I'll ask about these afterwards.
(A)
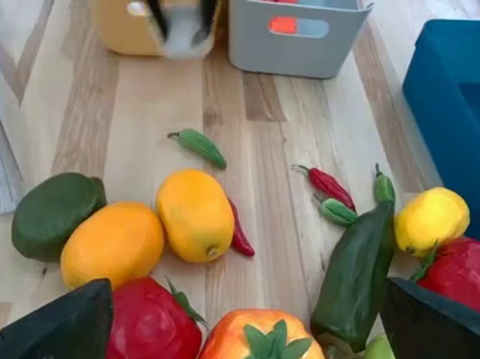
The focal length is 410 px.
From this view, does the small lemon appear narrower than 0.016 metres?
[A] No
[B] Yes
A
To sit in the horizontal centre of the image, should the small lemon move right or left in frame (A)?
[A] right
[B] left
B
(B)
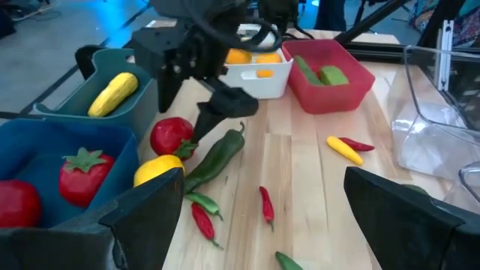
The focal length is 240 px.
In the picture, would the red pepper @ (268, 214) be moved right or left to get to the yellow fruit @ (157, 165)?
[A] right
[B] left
B
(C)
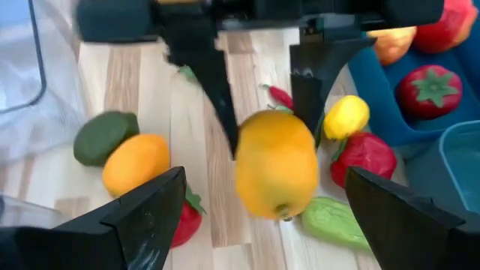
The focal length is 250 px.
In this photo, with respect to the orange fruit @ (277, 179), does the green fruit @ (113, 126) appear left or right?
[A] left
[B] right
A
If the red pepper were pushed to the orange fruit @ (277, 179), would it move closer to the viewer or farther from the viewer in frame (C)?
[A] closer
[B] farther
A
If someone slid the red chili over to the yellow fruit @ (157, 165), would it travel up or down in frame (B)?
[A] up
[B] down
A
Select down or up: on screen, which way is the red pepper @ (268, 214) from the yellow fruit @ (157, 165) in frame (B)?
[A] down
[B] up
A
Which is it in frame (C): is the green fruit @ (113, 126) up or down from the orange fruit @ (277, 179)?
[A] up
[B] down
A
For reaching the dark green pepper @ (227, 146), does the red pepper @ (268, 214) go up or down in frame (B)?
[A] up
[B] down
A
